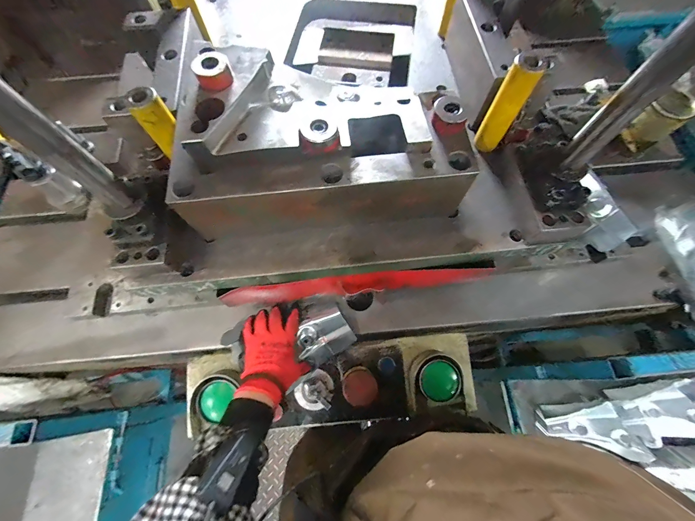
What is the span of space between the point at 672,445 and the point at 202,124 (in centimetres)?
125.0

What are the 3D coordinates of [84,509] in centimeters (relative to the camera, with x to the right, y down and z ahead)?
(-72.8, 69.0, 82.4)

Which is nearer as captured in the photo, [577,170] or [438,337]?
[577,170]

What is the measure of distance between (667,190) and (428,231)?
0.559m

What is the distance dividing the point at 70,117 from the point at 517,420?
5.939 ft

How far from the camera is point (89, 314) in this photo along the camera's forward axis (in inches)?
20.49

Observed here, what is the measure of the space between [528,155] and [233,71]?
40.8 cm

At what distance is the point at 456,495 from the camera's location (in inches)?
9.21

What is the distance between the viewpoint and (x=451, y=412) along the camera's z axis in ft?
1.696

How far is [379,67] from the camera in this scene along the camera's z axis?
65.1 centimetres

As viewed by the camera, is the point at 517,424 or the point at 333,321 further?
the point at 517,424

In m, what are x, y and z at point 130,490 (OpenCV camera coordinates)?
(-0.519, 0.549, 0.709)

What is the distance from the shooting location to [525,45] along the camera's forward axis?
73.5 cm

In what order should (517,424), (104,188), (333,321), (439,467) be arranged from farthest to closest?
(517,424)
(333,321)
(104,188)
(439,467)

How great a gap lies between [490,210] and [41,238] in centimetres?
87.7

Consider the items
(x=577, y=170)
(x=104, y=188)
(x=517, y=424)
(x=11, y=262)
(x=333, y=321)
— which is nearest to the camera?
(x=104, y=188)

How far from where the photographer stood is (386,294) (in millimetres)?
543

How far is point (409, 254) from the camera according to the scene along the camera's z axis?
455 mm

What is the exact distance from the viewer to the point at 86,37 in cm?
76.8

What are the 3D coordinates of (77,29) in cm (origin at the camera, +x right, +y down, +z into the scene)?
(-68.4, -58.7, 75.4)

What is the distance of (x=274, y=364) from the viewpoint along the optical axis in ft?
1.330

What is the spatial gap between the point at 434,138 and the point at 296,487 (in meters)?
0.525

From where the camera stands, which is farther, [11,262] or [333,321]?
[11,262]
